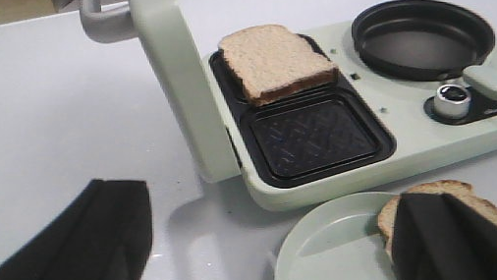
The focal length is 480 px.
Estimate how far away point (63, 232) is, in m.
0.088
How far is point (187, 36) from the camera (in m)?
0.304
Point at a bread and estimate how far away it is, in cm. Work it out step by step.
Position in the image: (273, 62)
Edges: (233, 74), (311, 47)
Span in the image = √((311 - 233)² + (74 - 47)²) = 83 px
Real span ≈ 10.0 cm
Distance = focal length × real span / span in the image = 480 × 10.0 / 83 = 57.8 cm
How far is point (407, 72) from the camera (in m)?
0.525
